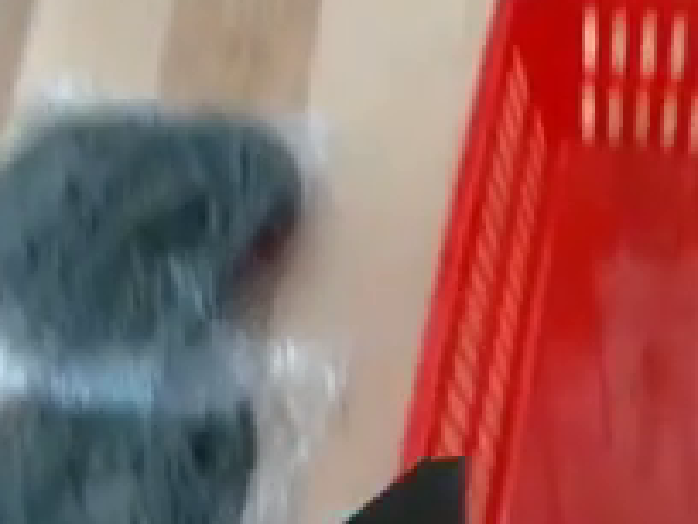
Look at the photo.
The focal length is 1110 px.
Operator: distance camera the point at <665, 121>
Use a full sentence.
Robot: The point at <665, 121> is at a depth of 282 millimetres.
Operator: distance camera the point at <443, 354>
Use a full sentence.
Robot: The point at <443, 354> is at a depth of 223 millimetres.
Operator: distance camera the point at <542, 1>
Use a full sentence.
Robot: The point at <542, 1> is at a depth of 260 millimetres.
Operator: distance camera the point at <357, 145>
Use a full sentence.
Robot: The point at <357, 145> is at a depth of 316 millimetres.
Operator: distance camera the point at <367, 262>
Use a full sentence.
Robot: The point at <367, 262> is at a depth of 299 millimetres.
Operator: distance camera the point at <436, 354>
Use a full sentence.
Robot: The point at <436, 354> is at a depth of 221 millimetres.
